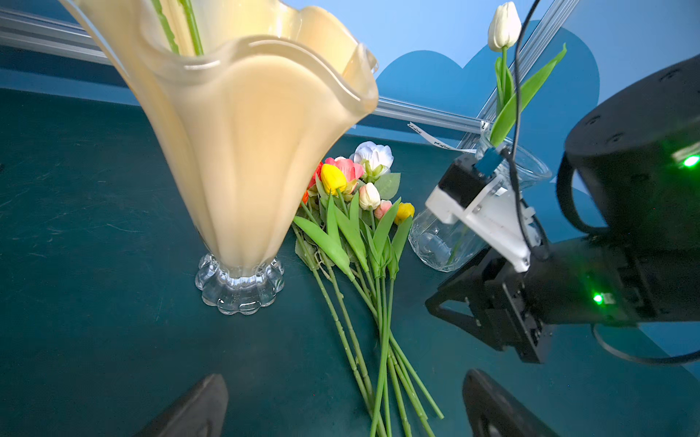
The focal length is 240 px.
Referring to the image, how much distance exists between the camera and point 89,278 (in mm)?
220

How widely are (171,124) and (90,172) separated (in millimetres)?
276

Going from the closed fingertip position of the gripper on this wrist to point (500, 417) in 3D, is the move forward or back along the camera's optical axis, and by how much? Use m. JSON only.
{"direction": "back", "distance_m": 0.023}

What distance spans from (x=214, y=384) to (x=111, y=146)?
1.235 feet

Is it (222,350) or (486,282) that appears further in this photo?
(222,350)

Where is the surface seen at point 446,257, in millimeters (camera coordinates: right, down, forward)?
(149, 35, 365)

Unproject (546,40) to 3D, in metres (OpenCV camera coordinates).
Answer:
(0.469, -0.421, 0.573)

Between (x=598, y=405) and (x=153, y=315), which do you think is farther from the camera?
(x=598, y=405)

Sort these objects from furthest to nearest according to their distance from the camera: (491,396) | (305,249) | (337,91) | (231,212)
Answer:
(305,249), (231,212), (337,91), (491,396)

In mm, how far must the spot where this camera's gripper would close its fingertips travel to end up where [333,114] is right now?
101

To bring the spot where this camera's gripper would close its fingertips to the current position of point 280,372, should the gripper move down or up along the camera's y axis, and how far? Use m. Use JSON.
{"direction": "down", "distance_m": 0.071}

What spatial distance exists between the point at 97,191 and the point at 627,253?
45.8 centimetres

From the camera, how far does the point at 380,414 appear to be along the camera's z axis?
0.227 m

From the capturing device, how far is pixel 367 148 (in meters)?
0.375

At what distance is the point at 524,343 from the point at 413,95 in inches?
23.08

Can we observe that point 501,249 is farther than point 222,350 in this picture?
No

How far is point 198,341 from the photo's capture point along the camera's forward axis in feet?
0.719

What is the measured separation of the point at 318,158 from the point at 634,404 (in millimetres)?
548

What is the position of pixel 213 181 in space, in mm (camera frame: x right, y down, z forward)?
(-71, -25, 132)

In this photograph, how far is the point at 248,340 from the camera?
0.233 meters

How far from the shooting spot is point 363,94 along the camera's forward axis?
10.7 cm

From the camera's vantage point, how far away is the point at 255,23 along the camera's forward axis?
0.158 m

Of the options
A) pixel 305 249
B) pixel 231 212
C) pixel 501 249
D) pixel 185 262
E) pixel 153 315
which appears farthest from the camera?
pixel 305 249

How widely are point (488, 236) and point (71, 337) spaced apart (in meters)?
0.330

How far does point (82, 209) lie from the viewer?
25.5cm

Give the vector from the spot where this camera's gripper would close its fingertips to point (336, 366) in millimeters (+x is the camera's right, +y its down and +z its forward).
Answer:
(-9, 75, 150)

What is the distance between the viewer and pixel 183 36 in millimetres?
143
